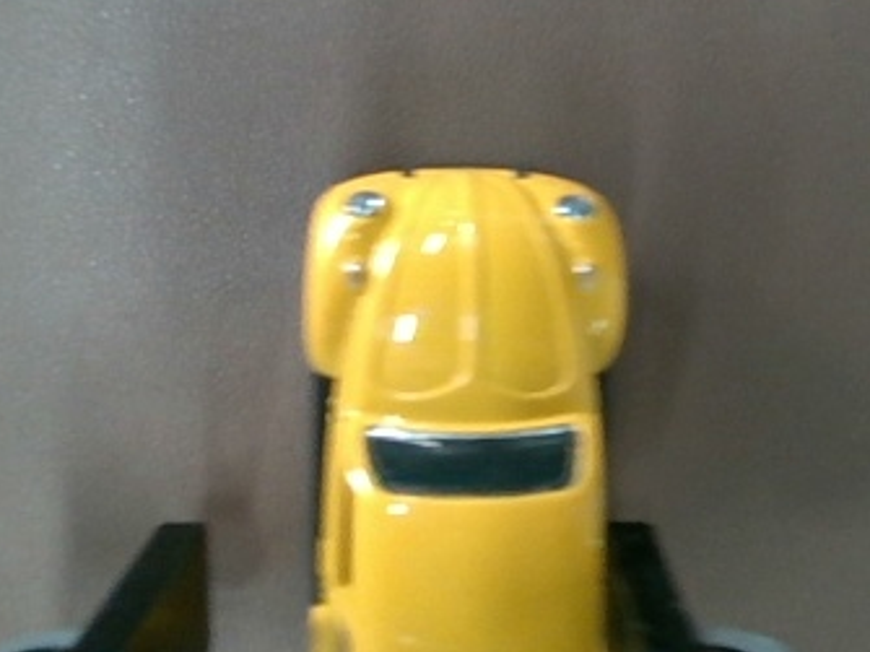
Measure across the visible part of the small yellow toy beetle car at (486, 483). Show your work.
Physical size ≈ 3.8 cm
Edges: (320, 483), (603, 483)
Apparent size = 603 − 320 = 283 px
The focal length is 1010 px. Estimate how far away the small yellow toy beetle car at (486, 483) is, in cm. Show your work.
Depth = focal length × physical size / apparent size = 1010 × 3.8 / 283 = 13.6 cm
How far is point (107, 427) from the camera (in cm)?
16.2
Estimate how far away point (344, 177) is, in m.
0.16
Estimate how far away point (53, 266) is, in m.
0.16
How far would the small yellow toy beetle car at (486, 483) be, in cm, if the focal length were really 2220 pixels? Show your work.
Depth = focal length × physical size / apparent size = 2220 × 3.8 / 283 = 29.8 cm
